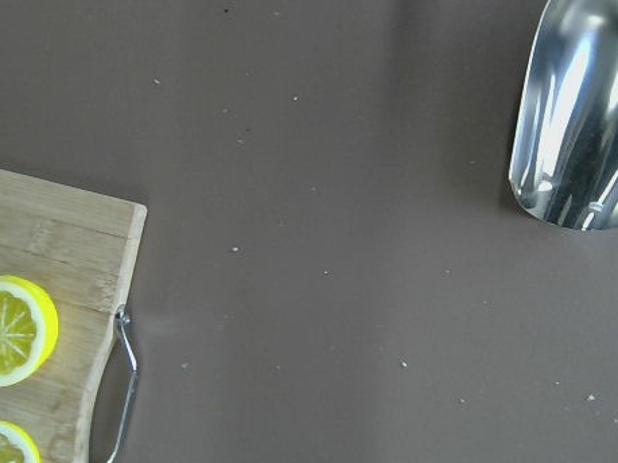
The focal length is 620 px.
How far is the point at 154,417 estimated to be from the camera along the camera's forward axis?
38.0 centimetres

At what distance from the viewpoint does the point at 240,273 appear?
0.37m

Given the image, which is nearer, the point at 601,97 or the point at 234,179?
the point at 601,97

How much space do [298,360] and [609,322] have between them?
0.579 feet

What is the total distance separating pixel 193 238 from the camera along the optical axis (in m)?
0.38

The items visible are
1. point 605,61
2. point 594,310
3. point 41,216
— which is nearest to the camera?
point 605,61

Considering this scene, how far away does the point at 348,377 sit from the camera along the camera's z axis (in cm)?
36.3

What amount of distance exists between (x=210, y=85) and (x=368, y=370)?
19.3 cm

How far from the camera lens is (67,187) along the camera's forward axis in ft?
1.23

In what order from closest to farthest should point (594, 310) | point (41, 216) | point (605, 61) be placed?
point (605, 61)
point (594, 310)
point (41, 216)

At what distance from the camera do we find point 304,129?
0.37 m

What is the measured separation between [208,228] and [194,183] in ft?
0.09

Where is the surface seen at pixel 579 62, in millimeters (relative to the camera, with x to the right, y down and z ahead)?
(142, -88, 317)

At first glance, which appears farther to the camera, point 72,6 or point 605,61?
point 72,6

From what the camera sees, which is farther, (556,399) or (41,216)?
(41,216)

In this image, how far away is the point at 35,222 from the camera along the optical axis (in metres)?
0.37

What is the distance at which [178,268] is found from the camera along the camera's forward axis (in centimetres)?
37.8

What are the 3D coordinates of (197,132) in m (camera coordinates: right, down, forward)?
(-0.067, -0.060, 0.376)

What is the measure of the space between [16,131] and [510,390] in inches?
13.20

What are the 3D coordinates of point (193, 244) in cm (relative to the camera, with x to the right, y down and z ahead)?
(-6.9, 0.8, 37.7)

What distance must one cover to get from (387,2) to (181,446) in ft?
0.95

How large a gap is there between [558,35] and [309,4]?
144mm

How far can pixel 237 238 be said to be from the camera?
14.68 inches
